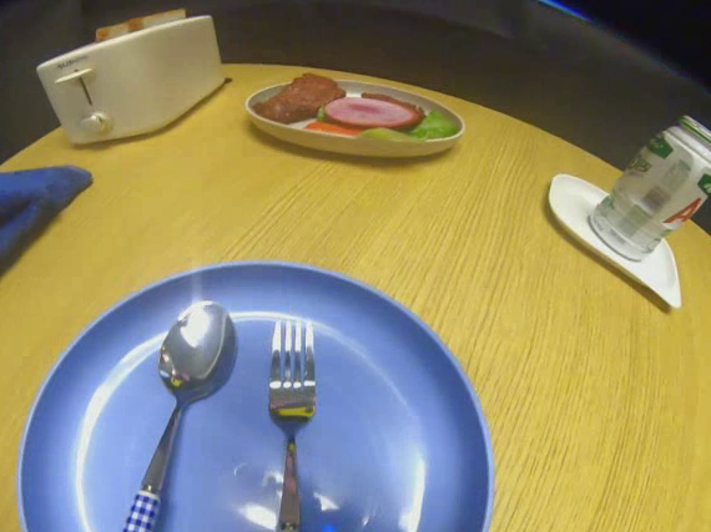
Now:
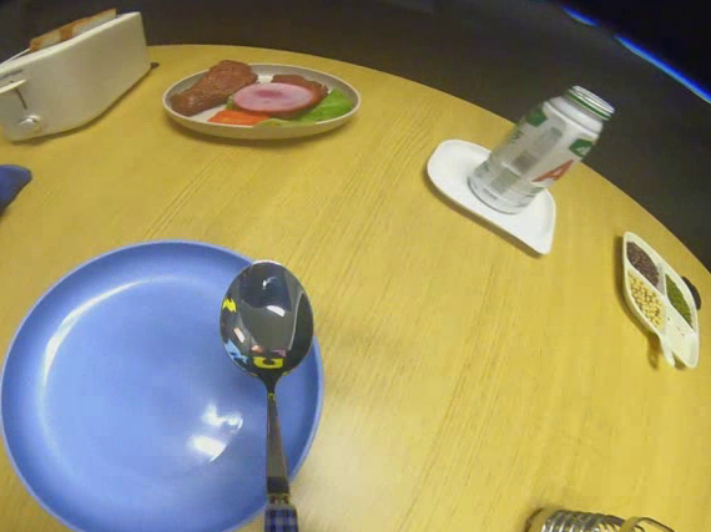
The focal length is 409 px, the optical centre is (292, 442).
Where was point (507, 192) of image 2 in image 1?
[636, 234]
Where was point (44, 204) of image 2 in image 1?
[105, 212]
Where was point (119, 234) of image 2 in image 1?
[198, 250]
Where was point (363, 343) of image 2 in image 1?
[511, 412]
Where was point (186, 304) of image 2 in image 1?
[287, 341]
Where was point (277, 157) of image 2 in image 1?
[383, 177]
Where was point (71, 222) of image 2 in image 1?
[139, 233]
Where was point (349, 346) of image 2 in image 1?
[496, 416]
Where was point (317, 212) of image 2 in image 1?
[442, 242]
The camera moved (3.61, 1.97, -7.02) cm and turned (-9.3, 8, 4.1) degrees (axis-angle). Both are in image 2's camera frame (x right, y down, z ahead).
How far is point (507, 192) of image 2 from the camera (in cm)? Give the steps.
Same point in image 1: (636, 234)
Lens distortion: too large to triangulate
Depth by eye ~ 26.4 cm
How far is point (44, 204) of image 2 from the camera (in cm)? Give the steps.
Same point in image 1: (105, 212)
Lens distortion: too large to triangulate
Depth by eye ~ 26.2 cm
